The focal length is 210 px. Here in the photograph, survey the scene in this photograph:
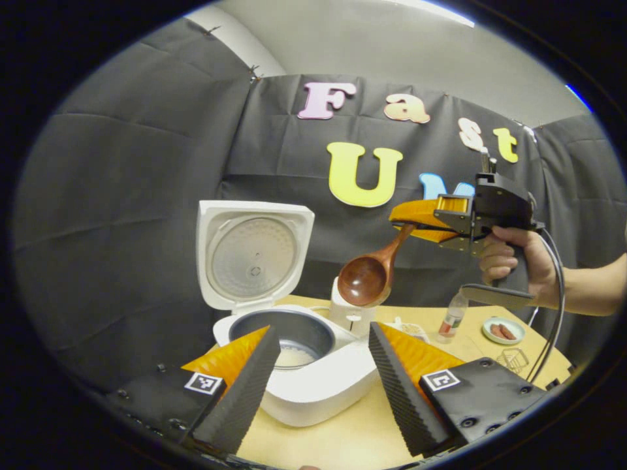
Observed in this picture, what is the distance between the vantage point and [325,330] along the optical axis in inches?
15.78

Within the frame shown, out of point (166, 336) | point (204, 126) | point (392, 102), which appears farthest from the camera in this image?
point (392, 102)

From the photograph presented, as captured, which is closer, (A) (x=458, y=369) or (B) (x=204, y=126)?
(A) (x=458, y=369)

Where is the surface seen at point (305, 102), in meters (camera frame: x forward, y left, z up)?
(0.908, 0.051, 0.805)

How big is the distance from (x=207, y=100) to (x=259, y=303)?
1.011 meters

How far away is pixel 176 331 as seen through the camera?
695 mm

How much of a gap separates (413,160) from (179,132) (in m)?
1.072

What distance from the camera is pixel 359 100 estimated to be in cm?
87.7

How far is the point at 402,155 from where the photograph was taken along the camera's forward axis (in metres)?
0.881

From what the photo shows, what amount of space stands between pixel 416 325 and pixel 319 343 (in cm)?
43.4

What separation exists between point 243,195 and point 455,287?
1.181 m

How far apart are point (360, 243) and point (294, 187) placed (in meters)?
0.420

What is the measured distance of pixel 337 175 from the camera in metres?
0.913

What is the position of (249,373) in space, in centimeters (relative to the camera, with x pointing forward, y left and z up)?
(7.9, 3.3, -7.8)

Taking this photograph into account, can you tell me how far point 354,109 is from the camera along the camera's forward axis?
0.888 meters

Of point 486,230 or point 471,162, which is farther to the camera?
point 471,162

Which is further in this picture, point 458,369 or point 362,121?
point 362,121

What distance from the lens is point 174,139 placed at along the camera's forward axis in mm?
621

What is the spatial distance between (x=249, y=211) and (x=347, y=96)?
100.3 cm

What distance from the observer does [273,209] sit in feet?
1.252

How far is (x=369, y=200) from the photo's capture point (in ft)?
2.986

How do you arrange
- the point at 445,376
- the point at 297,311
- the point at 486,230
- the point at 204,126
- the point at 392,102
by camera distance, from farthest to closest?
the point at 392,102
the point at 204,126
the point at 297,311
the point at 486,230
the point at 445,376

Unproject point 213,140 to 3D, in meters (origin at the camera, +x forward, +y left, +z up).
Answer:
(0.806, 0.474, 0.508)
